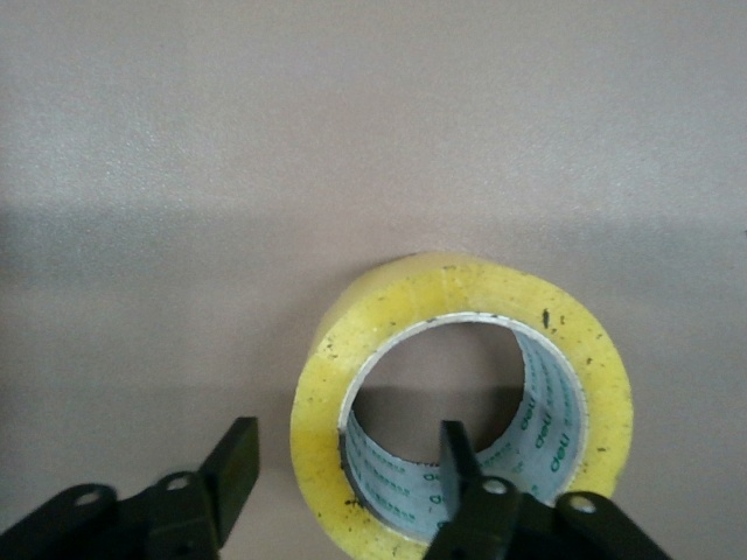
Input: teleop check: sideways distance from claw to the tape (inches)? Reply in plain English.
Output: It comes to 0.4 inches right.
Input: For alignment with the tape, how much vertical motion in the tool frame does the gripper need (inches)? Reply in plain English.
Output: Around 0.4 inches down, I think.
